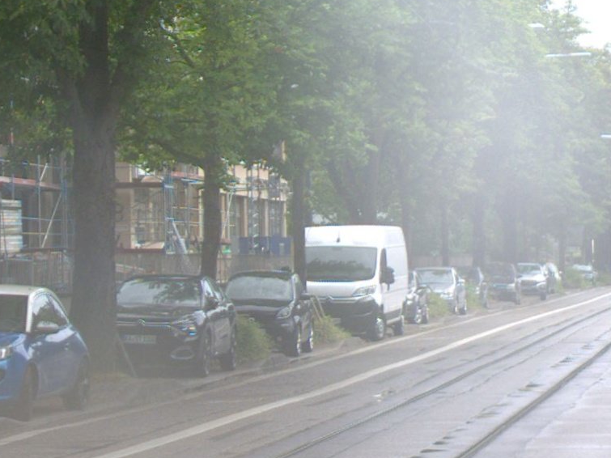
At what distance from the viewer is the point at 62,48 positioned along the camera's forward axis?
1481 inches

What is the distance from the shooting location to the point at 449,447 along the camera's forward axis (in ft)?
75.7

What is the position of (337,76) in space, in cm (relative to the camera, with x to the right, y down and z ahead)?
(63, -297, 5453)

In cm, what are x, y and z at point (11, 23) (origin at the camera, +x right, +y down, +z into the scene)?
(-367, -255, 3466)

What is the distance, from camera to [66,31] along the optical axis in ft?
106

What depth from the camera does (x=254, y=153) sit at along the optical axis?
47.0m

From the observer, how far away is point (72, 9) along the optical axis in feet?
105

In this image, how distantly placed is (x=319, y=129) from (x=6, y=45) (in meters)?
19.4

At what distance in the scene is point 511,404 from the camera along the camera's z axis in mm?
29909

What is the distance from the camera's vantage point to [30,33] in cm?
3483

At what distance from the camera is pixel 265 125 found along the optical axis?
54.1 m

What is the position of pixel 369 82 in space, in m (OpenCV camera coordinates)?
(1.28, -2.90, 55.61)

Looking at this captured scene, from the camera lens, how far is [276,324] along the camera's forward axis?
46.1 m
